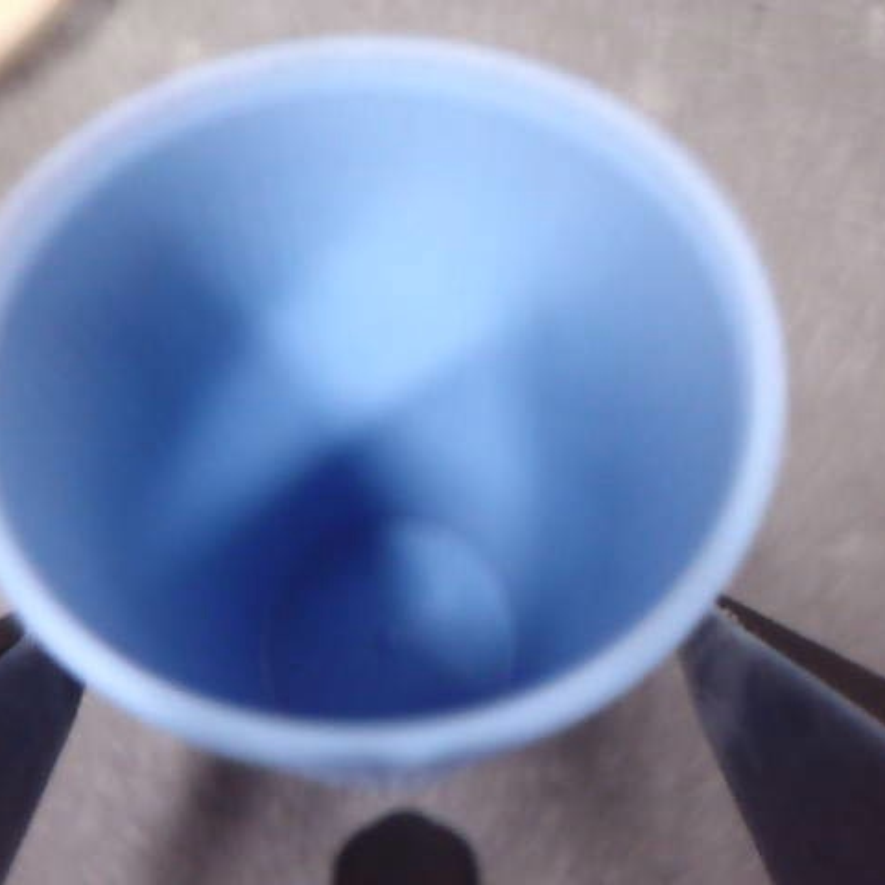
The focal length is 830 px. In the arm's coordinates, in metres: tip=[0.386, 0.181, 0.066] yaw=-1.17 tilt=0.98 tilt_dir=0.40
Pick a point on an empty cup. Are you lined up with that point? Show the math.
Empty cup: pixel (360, 369)
Where the gripper would land if lowered vertically: (387, 677)
Offset right in the image: about -0.006 m
Offset up in the image: about 0.034 m
Image right, in the arm's axes = (cos(yaw), sin(yaw)) = (cos(-1.17), sin(-1.17)) = (0.390, -0.921)
Image up, in the arm's axes = (-sin(yaw), cos(yaw)) = (0.921, 0.390)
Move = offset right * image right + offset up * image up = -0.006 * (0.390, -0.921) + 0.034 * (0.921, 0.390) = (0.029, 0.019) m
Goal = tip + move = (0.386, 0.181) + (0.029, 0.019) = (0.415, 0.200) m
Distance to move = sqrt(0.029^2 + 0.019^2) = 0.035 m
Lined up (within 0.02 m)? 0.035 >= 0.02, so no
